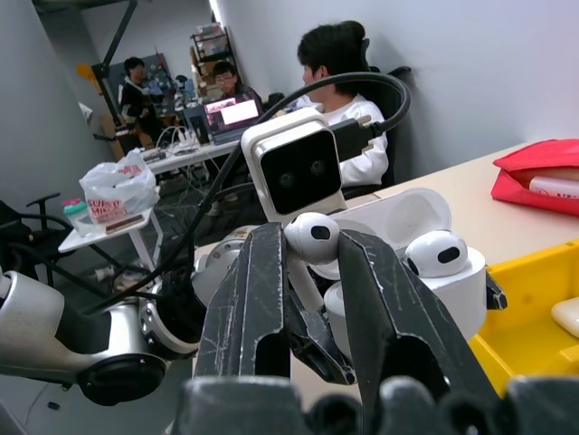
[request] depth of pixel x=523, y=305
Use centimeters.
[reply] The camera is 35.0 centimeters from pixel x=523, y=305.
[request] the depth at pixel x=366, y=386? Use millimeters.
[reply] Its depth is about 69 millimeters.
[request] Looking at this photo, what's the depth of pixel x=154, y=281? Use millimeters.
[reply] Its depth is about 322 millimeters.
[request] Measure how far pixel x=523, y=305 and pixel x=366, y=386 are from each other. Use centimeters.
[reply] Looks like 36.3 centimeters.
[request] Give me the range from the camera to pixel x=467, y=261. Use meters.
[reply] 0.130 meters or so.
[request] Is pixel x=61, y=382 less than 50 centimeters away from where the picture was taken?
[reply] yes
